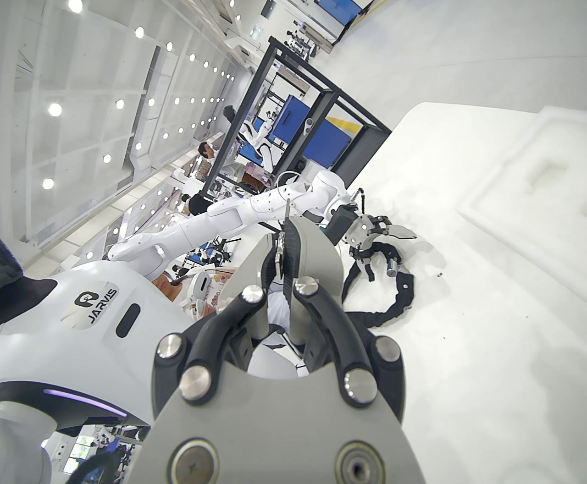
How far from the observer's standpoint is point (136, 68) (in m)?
3.633

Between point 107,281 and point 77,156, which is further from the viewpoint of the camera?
point 77,156

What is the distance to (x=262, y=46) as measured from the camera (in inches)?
210.17

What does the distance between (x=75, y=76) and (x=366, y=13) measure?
520.0cm

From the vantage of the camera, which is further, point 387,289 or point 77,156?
point 77,156

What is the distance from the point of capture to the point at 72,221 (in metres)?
4.087

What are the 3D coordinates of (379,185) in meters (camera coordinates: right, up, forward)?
(0.275, 0.144, 0.638)

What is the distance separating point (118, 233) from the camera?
4.909 metres

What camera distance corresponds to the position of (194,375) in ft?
0.192

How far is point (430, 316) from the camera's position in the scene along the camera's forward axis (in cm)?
35.9

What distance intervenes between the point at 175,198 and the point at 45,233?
266.8 cm

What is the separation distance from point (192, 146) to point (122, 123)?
6.607 ft

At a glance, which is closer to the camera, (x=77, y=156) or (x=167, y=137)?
(x=77, y=156)

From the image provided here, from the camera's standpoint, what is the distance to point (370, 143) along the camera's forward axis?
3.923 feet

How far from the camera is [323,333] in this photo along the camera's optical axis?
7.4cm

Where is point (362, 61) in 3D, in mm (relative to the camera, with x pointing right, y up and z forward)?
(1224, 2765, 3326)

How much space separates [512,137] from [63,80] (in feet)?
14.469

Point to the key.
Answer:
(287, 211)
